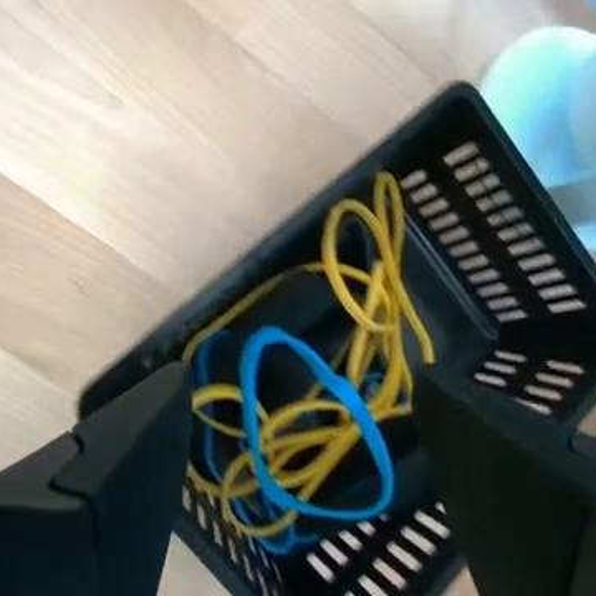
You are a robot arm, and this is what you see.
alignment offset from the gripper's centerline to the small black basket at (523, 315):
Right 4 in, down 1 in.
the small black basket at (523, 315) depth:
8 in.
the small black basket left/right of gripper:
Right.
